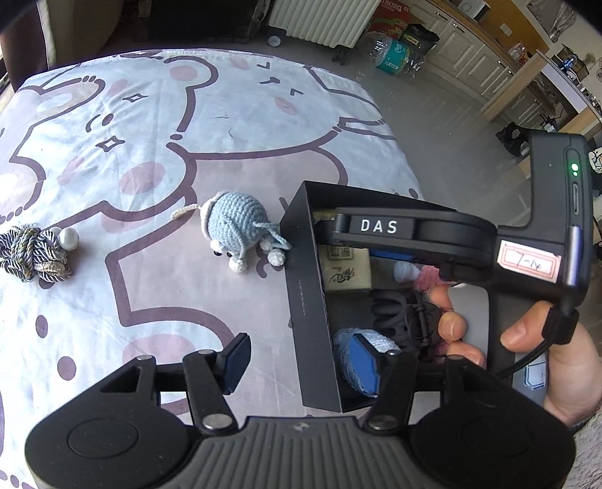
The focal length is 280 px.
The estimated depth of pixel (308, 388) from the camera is 20.5 cm.
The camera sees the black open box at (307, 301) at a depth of 20.5 cm.
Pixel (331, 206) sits 25.1 cm from the camera.
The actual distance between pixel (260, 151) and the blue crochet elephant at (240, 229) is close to 14.4 cm.
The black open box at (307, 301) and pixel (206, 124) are 24.9 cm apart.
